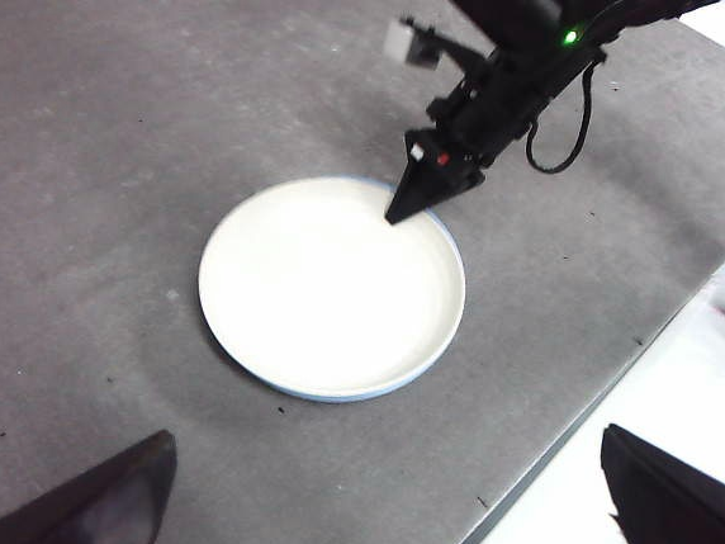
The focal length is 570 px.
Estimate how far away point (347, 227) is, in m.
0.53
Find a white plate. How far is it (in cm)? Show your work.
Pixel: (335, 303)
Edges: (199, 289), (464, 289)
Span in pixels = 464 - 199 = 265 px
True span ~ 21.9 cm
Depth = focal length * true span / span in pixels = 570 * 21.9 / 265 = 47.1 cm
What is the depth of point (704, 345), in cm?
52.0
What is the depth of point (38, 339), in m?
0.43
